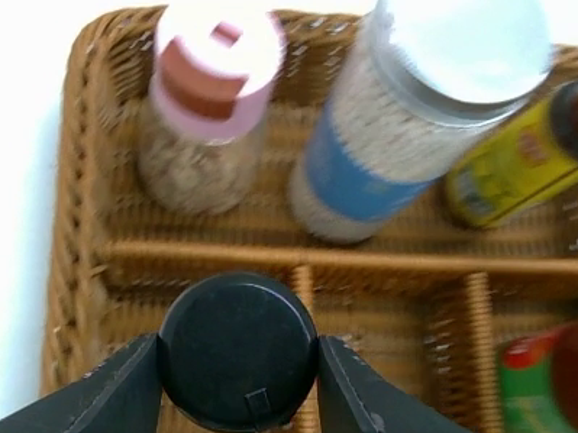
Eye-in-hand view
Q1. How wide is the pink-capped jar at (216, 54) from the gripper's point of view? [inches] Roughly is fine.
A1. About 2 in, judging by the image.

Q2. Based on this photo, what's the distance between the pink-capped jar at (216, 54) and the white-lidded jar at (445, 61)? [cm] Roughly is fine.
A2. About 8 cm apart.

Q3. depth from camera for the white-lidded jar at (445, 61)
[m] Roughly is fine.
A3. Roughly 0.17 m from the viewpoint.

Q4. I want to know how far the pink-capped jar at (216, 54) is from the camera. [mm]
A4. 204 mm or so.

